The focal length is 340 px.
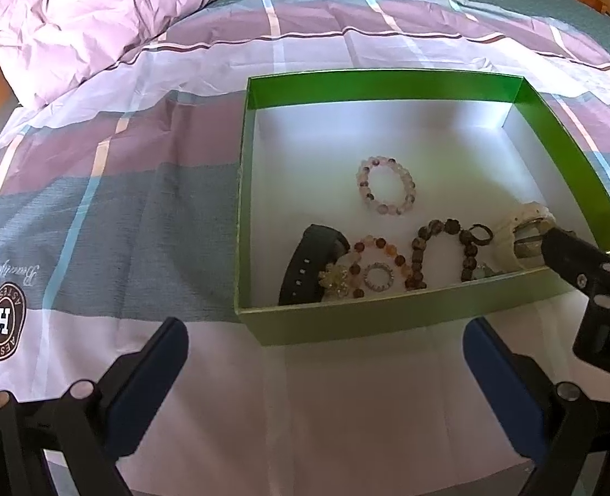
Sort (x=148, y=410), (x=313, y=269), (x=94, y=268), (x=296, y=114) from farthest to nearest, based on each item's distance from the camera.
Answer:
(x=296, y=114)
(x=94, y=268)
(x=313, y=269)
(x=148, y=410)

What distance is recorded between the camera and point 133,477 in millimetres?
173

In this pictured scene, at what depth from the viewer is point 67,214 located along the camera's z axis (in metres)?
0.290

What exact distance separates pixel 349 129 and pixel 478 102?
140mm

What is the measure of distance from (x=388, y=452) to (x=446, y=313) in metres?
0.097

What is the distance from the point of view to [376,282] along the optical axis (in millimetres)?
240

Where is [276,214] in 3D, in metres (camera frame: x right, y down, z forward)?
(-0.023, -0.027, 0.275)

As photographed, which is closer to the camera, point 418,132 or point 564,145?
point 564,145

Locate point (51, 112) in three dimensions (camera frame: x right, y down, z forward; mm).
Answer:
(-401, -201, 388)

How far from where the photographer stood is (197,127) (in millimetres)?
340

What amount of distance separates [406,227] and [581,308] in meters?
0.175

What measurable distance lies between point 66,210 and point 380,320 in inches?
12.73

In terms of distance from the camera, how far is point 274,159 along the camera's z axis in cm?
30.6

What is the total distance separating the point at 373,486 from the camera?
0.170 meters

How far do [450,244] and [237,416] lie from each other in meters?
0.201

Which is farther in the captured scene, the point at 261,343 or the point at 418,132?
the point at 418,132

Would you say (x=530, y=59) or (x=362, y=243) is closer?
(x=362, y=243)

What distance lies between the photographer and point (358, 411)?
0.197 meters

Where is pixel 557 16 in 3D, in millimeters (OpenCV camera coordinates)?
(718, -652, 588)

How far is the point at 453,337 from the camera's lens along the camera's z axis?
0.215 metres

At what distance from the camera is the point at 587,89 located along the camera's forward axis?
1.142 feet

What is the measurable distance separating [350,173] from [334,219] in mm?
51

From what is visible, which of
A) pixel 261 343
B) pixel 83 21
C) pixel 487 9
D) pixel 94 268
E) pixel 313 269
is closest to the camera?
pixel 313 269
